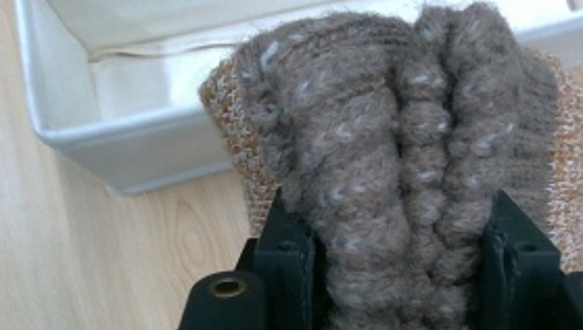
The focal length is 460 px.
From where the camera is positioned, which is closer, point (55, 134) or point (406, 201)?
point (406, 201)

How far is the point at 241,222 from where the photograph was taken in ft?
1.042

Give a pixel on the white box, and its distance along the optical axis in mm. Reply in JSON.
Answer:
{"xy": [113, 130], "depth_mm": 223}

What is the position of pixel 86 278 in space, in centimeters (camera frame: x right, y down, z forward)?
(-12.9, 7.3, 30.3)

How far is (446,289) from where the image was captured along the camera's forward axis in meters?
0.075

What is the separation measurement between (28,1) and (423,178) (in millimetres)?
239

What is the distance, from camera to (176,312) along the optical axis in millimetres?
301

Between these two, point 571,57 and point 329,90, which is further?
point 571,57

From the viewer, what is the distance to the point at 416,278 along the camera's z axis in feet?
0.245

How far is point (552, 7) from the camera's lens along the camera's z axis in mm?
364

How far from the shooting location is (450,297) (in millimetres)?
74

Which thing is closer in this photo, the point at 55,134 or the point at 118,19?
the point at 55,134

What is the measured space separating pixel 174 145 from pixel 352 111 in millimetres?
198

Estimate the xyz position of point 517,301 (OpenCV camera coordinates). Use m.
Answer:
(0.035, 0.021, 0.065)

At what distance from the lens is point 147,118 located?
224mm

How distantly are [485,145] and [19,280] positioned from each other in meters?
0.312

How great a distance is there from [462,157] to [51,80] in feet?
0.768

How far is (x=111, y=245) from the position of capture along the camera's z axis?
30.9cm
